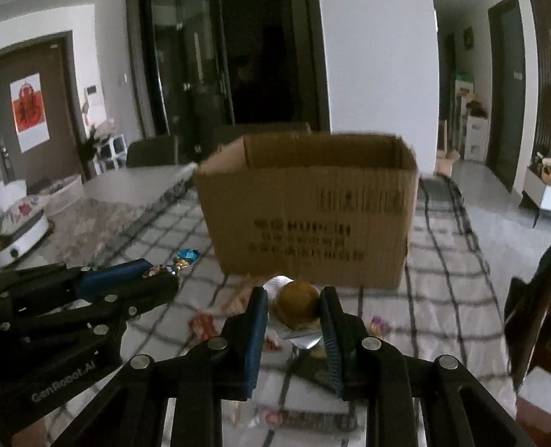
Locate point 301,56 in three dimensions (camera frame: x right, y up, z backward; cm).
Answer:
(13.6, 97.9, -129.7)

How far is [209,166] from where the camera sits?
11.68 inches

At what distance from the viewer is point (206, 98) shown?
1658mm

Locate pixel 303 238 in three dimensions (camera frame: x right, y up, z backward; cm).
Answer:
(2.9, -1.5, -26.9)

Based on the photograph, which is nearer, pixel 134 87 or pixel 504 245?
pixel 504 245

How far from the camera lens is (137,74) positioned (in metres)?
1.632

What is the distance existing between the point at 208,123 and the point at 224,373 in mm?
1926

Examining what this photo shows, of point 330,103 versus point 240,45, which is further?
point 240,45

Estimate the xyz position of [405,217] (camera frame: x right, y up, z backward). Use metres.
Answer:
(0.120, 0.005, -0.221)

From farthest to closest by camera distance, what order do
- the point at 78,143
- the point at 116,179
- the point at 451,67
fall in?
the point at 451,67 > the point at 78,143 > the point at 116,179

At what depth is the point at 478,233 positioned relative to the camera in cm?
139.9

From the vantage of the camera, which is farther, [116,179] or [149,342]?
[116,179]

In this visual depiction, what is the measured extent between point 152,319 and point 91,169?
241.7 centimetres

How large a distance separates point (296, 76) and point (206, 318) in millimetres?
1543

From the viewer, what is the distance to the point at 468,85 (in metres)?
2.552

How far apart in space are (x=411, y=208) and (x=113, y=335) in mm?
238

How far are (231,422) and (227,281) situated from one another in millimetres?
188

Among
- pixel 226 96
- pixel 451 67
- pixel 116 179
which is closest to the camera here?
pixel 116 179

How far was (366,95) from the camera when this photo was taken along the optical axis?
1159 millimetres

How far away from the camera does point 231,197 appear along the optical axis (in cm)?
26.8

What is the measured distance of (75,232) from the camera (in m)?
0.543

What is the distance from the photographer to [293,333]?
111mm

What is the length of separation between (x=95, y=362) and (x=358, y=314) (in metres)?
0.251
